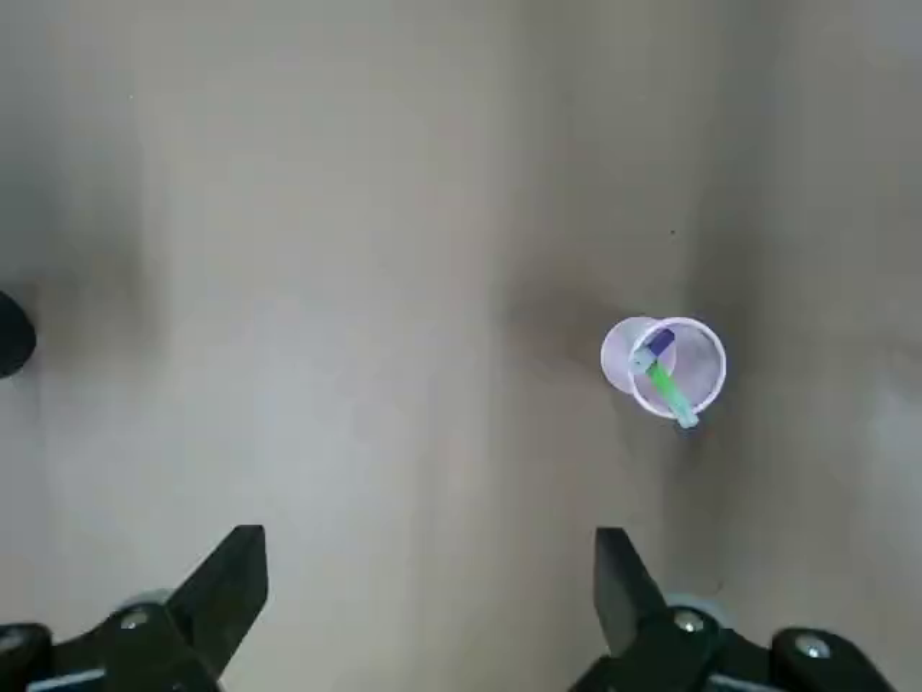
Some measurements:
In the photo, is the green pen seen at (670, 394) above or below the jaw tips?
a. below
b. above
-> b.
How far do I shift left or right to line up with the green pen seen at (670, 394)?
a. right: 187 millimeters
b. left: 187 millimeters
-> a.
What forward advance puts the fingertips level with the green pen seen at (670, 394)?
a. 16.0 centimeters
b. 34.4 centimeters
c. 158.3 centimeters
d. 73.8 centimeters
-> b.
